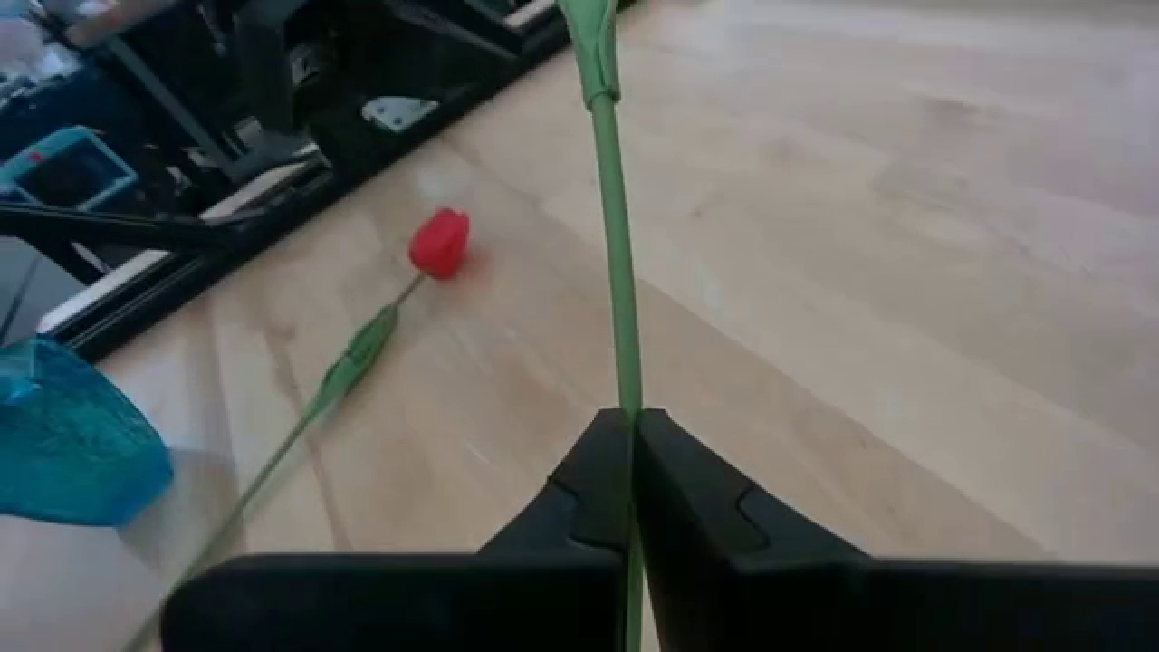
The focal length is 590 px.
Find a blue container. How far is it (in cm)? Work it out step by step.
Pixel: (55, 435)
Endpoints: (86, 364), (86, 526)
Apparent size = 526 - 364 = 162 px
Physical size: about 8.6 cm
Depth = focal length * physical size / apparent size = 590 * 8.6 / 162 = 31.3 cm
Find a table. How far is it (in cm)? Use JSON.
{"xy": [526, 326], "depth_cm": 31.4}
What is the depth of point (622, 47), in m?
0.521
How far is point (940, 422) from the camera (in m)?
0.201
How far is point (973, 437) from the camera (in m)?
0.194
